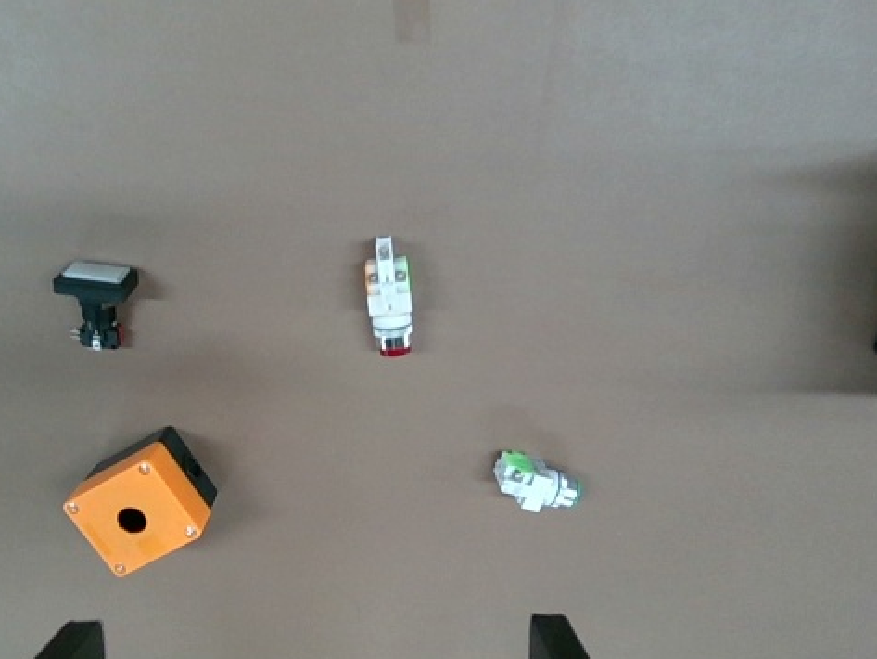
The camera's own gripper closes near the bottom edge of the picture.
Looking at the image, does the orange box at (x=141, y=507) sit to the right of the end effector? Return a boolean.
false
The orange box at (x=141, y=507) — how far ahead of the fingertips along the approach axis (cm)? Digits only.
34.3
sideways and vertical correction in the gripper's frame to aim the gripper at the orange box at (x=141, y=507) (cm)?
left by 15.1, down by 7.2
